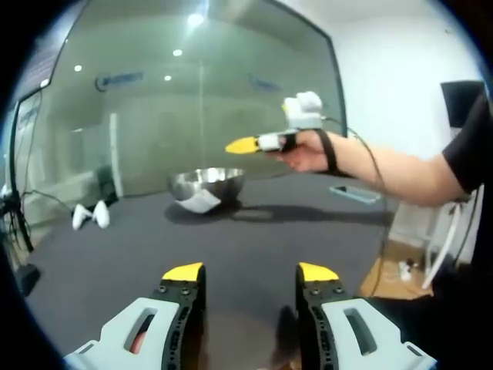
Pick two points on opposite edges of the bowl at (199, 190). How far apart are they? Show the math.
Real size ≈ 16.5 cm
Edge pixels: (173, 197), (244, 180)
Size in the image = √((244 - 173)² + (197 - 180)²) = 73 px
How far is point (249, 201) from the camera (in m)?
0.45
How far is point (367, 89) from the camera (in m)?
1.09
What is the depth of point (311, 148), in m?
0.28
